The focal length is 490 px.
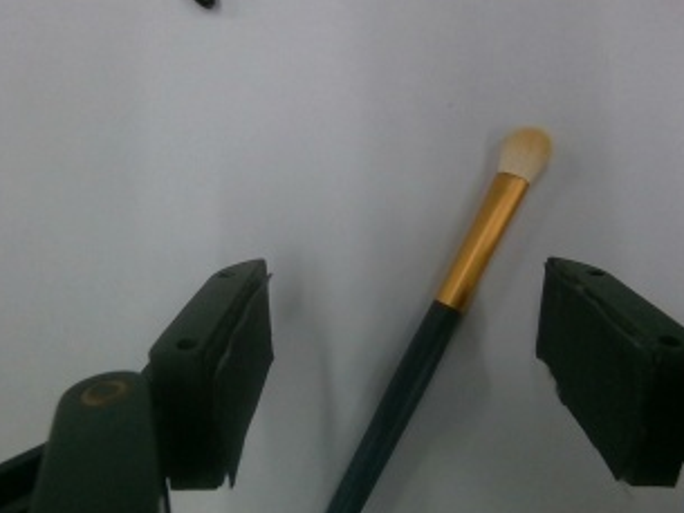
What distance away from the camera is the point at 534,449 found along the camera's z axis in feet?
0.392

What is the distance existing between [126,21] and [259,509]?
12.7 cm

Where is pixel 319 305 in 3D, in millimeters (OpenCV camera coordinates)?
(-6, 12, 121)

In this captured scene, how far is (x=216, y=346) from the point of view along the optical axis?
0.069 meters

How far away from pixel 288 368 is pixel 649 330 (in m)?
0.080

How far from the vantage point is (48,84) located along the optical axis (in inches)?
4.90

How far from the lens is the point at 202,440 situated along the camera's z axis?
66 mm

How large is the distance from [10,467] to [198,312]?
30mm

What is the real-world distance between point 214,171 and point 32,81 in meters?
0.051

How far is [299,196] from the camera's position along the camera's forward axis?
0.123 m

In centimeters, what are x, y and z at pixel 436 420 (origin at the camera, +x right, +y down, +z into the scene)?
(2.3, 4.1, 12.0)

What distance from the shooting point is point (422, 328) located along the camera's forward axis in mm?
117

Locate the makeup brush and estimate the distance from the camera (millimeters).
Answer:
[445, 301], 115 millimeters

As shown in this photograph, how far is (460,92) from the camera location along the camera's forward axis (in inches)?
4.95

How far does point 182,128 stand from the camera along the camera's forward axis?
12.4 centimetres
